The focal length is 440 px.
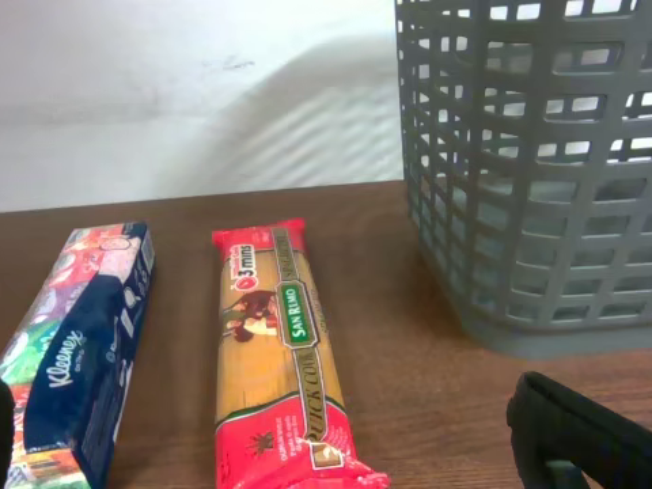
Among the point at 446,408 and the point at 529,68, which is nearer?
the point at 529,68

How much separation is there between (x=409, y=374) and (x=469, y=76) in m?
0.20

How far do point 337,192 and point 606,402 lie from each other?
384 mm

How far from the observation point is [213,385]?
0.32 meters

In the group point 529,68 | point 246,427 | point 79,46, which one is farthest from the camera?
point 79,46

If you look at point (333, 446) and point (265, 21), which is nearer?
point (333, 446)

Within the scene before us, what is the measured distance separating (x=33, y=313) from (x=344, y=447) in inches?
9.37

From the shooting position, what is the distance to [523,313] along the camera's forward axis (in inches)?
12.12

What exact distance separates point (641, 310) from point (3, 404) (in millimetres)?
356

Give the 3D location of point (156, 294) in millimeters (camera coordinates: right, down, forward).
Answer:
(-164, 48, 414)

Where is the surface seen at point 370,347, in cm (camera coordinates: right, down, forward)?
(3.4, 8.0, 34.9)

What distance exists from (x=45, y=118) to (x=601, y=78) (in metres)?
0.59

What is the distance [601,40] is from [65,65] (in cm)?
54.9

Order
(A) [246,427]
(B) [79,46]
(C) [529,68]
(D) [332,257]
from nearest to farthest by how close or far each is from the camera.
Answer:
1. (C) [529,68]
2. (A) [246,427]
3. (D) [332,257]
4. (B) [79,46]

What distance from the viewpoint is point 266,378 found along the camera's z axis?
0.28 m

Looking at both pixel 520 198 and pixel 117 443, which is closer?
pixel 520 198

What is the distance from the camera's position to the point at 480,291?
0.32 metres

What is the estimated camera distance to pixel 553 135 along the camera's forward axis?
22.7cm

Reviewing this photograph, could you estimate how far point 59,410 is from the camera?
0.23 meters

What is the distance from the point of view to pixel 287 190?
611 millimetres

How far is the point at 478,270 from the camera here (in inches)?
12.42

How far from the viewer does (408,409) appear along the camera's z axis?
0.30 meters

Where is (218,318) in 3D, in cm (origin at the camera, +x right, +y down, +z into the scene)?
(-9.5, 6.5, 38.2)
